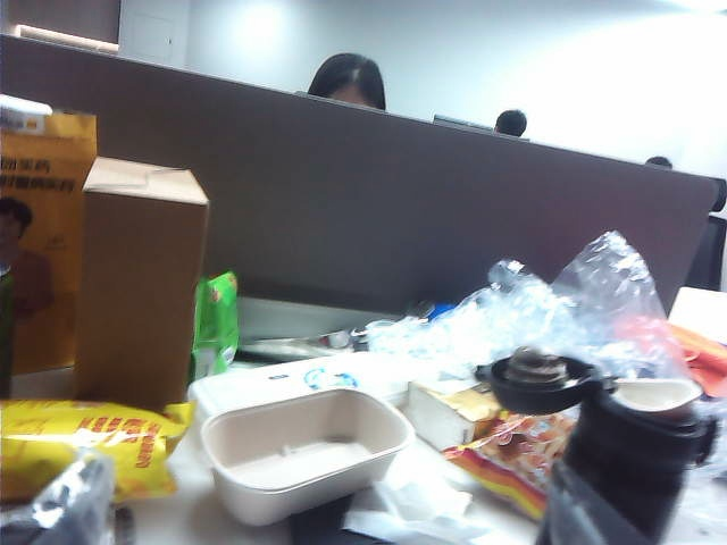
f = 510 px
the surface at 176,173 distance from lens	54 centimeters.
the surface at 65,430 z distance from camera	37 centimeters.
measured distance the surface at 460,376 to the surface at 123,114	53 centimeters.
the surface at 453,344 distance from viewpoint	60 centimeters.
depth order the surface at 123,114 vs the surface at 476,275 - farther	The surface at 476,275.
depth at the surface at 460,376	60 centimeters.
